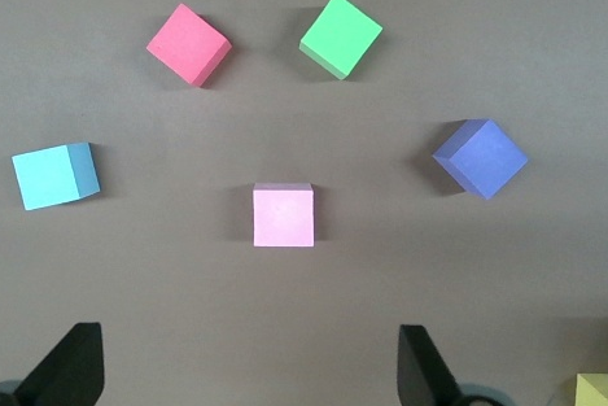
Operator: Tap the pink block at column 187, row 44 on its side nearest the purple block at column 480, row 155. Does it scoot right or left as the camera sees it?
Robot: left
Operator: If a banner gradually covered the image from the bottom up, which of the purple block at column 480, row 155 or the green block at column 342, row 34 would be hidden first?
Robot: the purple block
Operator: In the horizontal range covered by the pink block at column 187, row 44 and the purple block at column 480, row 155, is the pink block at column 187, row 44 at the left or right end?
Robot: left
